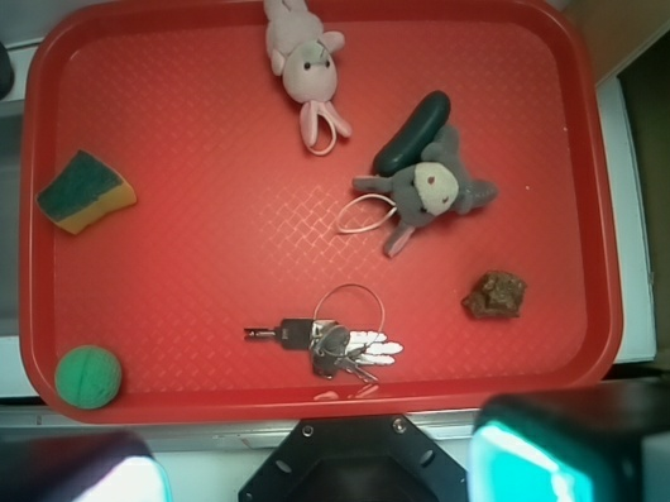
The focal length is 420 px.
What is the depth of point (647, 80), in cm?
28.8
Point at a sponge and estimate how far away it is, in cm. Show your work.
Position in the image: (89, 190)
Endpoints: (61, 227), (113, 170)
Size in the image = √((113 - 61)² + (227 - 170)²) = 77 px
True size ≈ 5.4 cm
Distance from the camera = focal length · true size / size in the image = 420 · 5.4 / 77 = 29.5 cm
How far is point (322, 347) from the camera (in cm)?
28.6
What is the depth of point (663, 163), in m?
0.29
